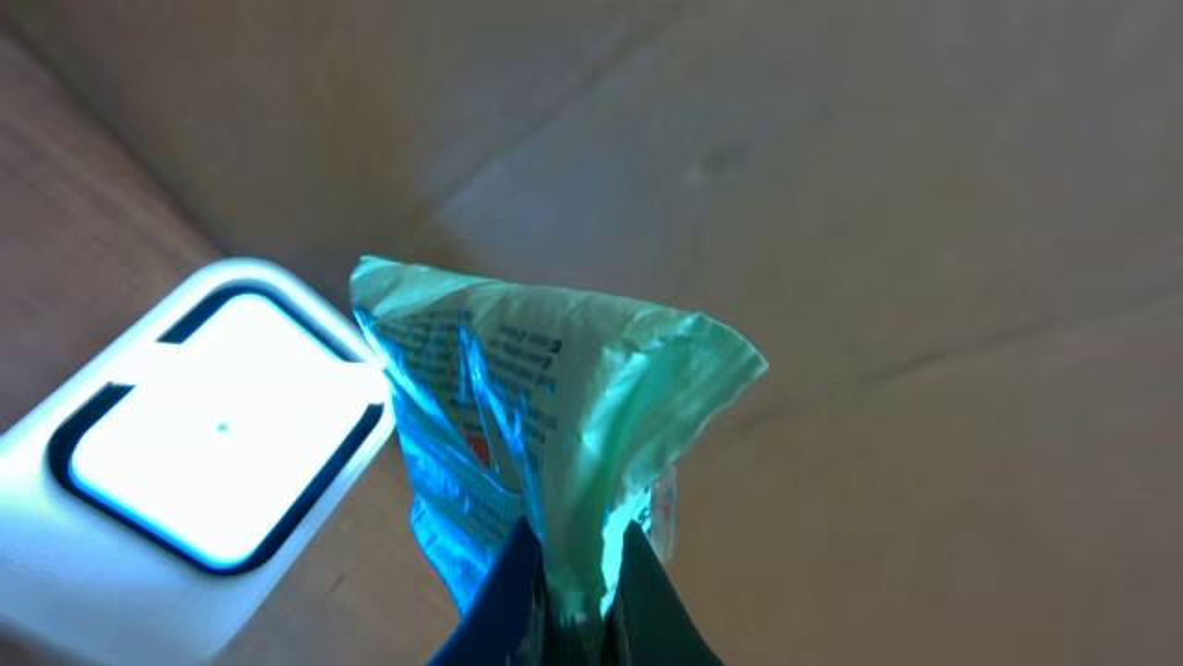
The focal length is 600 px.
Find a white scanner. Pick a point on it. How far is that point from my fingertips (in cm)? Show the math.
Where the fingertips would meet: pixel (585, 550), depth ≈ 9.5 cm
White scanner: pixel (204, 435), depth ≈ 19.1 cm
Forward = object depth − fingertip depth = 19.1 − 9.5 = 9.6 cm
Right of the fingertips ≈ -12.2 cm
Down from the fingertips ≈ -0.1 cm
Distance = √(forward² + right² + down²) = √(9.6² + (-12.2)² + (-0.1)²) = 15.5 cm
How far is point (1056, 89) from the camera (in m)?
0.15
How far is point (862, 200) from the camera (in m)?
0.18
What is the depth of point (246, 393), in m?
0.20
